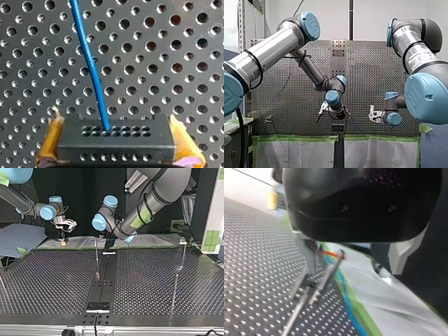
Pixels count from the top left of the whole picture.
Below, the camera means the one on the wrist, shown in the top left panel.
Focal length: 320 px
how about point [214, 87], is it farther than 40 centimeters from the camera No
Find the depth of point [6, 12]. (in cm) Leave out the unit. 27.3
Does point [31, 113] fall at a range of less than 40 centimeters from the camera? Yes
Between point [6, 12] and point [214, 87], how far is it, in cm? Leave out the unit. 18.8
Can you measure point [152, 36] to point [44, 90], in cm? Leave out the unit. 11.5
Out of point [152, 36] and point [44, 90], which one is the farther away? point [44, 90]
camera to point [217, 155] distance pls
(in cm) Leave out the unit. 29.8
How far is point [223, 104] from me, looking through this camera, in cm? Leave out the unit. 27.0
